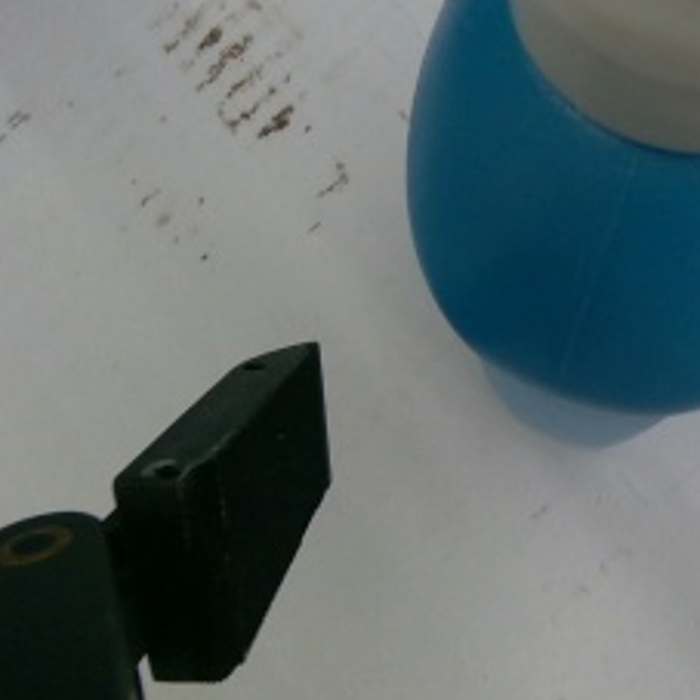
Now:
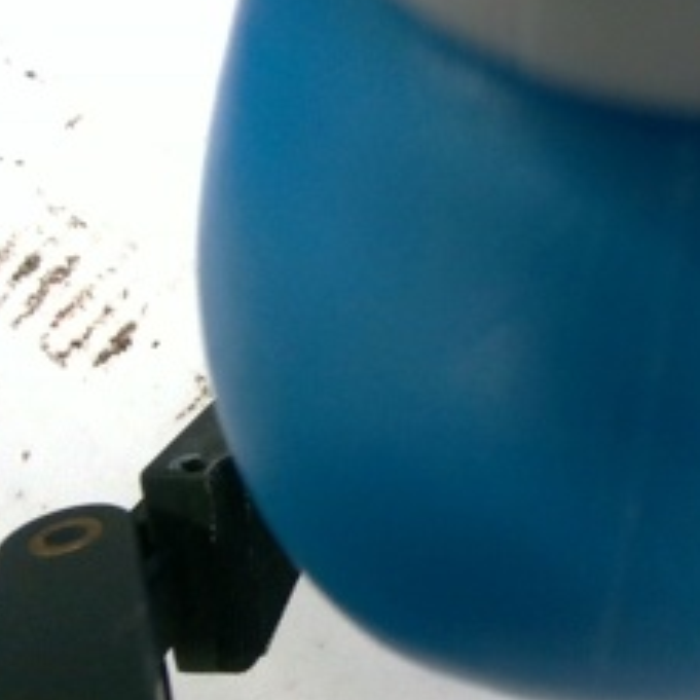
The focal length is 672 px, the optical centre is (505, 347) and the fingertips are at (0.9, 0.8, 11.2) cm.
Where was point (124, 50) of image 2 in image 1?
out of view
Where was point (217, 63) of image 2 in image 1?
out of view
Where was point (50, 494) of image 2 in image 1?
[218, 235]
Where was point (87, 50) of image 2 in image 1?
out of view
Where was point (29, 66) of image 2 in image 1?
out of view
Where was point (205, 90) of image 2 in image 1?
out of view
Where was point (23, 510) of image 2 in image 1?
[198, 243]
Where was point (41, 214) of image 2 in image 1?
out of view
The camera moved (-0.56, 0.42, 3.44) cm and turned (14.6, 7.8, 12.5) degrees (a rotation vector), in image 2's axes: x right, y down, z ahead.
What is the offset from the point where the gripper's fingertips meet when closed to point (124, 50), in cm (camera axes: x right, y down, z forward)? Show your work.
Match in image 1: out of view, so can't triangulate
Depth ≈ 25.3 cm
Right of the camera ≈ -14.5 cm
Down from the camera ≈ -11.3 cm
From the fingertips = (right, down, depth) − fingertips = (-14.5, -11.3, 25.3) − (0.9, 0.8, 11.2) = (-15.4, -12.1, 14.1) cm
Is that point where the fingertips would close? no
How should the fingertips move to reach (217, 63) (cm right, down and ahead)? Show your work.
Match in image 1: out of view, so can't triangulate
Depth ≈ 25.0 cm
Right of the camera ≈ -10.8 cm
Down from the camera ≈ -10.7 cm
From the fingertips = (right, down, depth) − fingertips = (-10.8, -10.7, 25.0) − (0.9, 0.8, 11.2) = (-11.7, -11.5, 13.8) cm
Is that point where the fingertips would close? no
